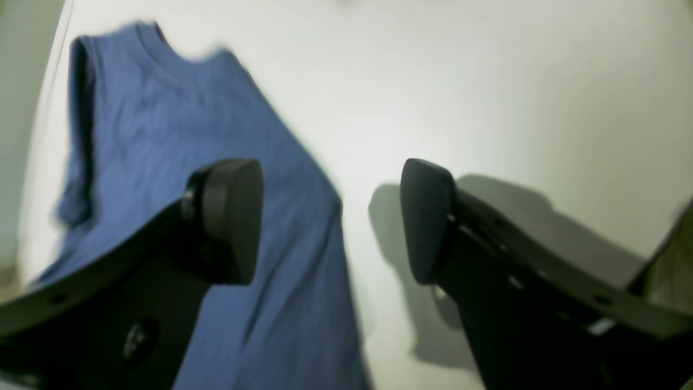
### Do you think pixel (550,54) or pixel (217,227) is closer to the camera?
pixel (217,227)

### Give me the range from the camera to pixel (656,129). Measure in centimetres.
11.2 cm

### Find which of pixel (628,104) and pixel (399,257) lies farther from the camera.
pixel (399,257)

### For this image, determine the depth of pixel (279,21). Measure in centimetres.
24.8 cm

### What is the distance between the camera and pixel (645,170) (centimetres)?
11.3 cm

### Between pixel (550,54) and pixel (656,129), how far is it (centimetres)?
5.2 cm

